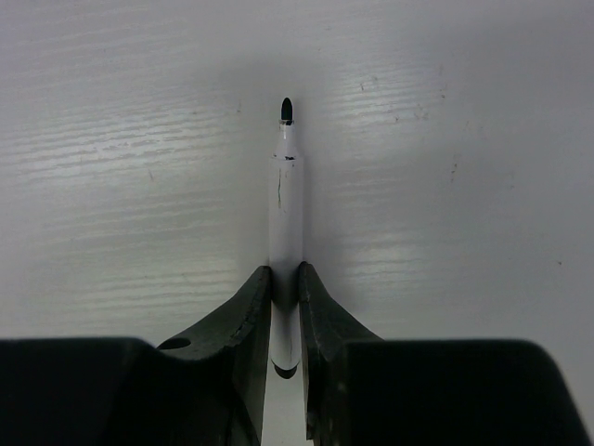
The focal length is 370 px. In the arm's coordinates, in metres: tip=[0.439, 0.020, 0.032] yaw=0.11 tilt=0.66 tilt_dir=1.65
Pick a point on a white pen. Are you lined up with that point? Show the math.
White pen: pixel (285, 181)
Spot straight below the gripper: (285, 273)
Error right in the picture ≈ 0.001 m
Error up in the picture ≈ 0.038 m
Picture right, in the arm's axes = (cos(yaw), sin(yaw)) = (cos(0.11), sin(0.11)) = (0.994, 0.110)
Picture up, in the arm's axes = (-sin(yaw), cos(yaw)) = (-0.110, 0.994)
Move = error right × picture right + error up × picture up = 0.001 × (0.994, 0.110) + 0.038 × (-0.110, 0.994) = (-0.003, 0.038) m
Target = tip + move = (0.439, 0.020) + (-0.003, 0.038) = (0.436, 0.058) m
Length of the move = √((-0.003)² + 0.038²) = 0.038 m
Lined up (within 0.02 m)? 0.038 ≥ 0.02, so no
